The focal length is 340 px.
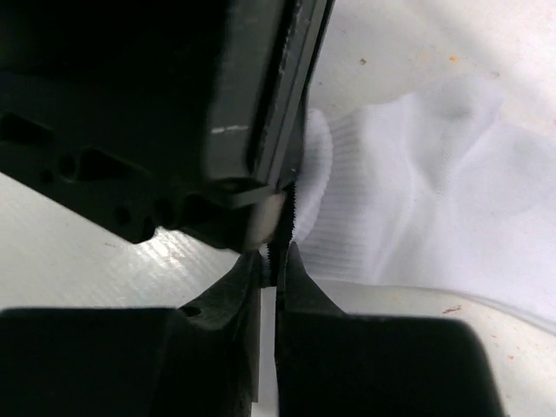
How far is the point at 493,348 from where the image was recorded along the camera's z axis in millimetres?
157

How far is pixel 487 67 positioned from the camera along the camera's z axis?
161 mm

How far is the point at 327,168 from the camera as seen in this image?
151 mm

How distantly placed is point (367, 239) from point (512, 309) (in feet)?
0.252

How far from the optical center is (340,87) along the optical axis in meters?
0.160

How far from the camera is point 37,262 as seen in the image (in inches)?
6.06

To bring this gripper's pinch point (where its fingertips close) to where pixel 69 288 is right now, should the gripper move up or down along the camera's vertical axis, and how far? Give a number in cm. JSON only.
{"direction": "down", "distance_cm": 1.9}

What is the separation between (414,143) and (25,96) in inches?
5.82

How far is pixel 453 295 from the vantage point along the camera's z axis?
0.516ft

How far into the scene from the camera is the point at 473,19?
0.531ft

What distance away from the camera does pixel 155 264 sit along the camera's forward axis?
15.5 cm

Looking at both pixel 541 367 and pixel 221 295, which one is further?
pixel 541 367

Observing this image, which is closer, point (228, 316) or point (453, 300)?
point (228, 316)

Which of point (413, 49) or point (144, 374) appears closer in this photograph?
point (144, 374)

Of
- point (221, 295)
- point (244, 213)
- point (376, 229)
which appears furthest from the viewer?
point (376, 229)

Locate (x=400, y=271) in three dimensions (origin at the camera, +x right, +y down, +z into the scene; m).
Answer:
(0.053, 0.030, 0.157)

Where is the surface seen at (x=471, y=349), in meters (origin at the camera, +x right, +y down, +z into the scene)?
(0.018, 0.014, 0.032)

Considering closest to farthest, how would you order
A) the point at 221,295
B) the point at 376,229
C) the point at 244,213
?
the point at 244,213, the point at 221,295, the point at 376,229

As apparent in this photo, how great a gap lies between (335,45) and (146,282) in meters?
0.141

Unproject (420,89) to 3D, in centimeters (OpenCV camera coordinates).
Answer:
(6.4, -5.5, 16.0)

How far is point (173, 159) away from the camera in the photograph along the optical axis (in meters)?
0.043

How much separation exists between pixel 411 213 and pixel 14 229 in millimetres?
182

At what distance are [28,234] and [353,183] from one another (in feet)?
0.489

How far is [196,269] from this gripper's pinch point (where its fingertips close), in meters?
0.037

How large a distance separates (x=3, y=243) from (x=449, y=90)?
21.8 cm

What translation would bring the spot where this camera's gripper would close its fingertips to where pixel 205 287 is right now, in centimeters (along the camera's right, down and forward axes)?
(-3.1, 1.8, 0.6)

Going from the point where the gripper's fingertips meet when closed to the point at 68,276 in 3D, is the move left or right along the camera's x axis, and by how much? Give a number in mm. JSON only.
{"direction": "left", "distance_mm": 93}
